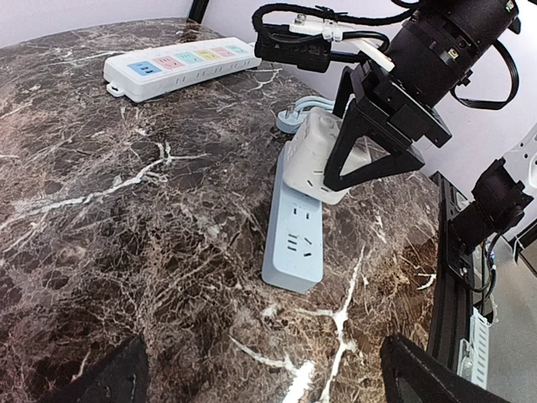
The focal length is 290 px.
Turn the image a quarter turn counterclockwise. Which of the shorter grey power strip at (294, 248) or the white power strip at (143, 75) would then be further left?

The white power strip

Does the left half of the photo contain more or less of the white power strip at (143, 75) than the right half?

More

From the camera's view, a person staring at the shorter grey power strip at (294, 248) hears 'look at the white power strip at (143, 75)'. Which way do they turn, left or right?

Left

